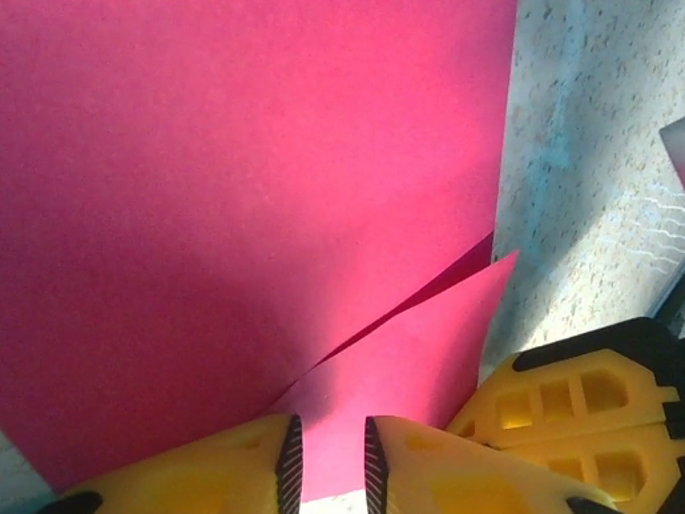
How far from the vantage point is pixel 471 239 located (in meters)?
0.123

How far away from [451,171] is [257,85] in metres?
0.053

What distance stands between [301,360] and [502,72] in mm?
72

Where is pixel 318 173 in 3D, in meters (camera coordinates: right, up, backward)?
(-0.004, 0.013, -0.078)

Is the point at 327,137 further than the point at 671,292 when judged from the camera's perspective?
No

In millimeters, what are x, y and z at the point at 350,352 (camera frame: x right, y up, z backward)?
(1, -18, -100)

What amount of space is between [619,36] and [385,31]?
0.107 metres

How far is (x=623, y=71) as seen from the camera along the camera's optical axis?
16.3cm

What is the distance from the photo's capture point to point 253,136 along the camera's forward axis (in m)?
0.067

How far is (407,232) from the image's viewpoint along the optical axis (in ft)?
0.334

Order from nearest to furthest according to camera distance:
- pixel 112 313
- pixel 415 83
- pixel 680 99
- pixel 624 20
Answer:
pixel 112 313 < pixel 415 83 < pixel 624 20 < pixel 680 99

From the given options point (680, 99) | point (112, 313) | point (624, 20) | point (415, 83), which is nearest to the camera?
point (112, 313)

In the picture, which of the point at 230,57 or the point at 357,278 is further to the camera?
the point at 357,278

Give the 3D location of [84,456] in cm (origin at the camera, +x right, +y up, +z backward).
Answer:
(-3.3, -2.5, -6.4)

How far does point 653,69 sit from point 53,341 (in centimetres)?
20.7

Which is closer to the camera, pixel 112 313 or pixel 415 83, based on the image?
pixel 112 313

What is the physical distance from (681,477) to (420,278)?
0.067 m

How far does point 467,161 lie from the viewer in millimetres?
110

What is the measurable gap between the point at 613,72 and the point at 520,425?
4.25 inches

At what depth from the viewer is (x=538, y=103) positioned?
4.97 inches

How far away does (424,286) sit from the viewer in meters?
0.114

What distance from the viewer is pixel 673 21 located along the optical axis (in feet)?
0.607

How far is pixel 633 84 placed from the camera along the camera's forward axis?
17.5 cm
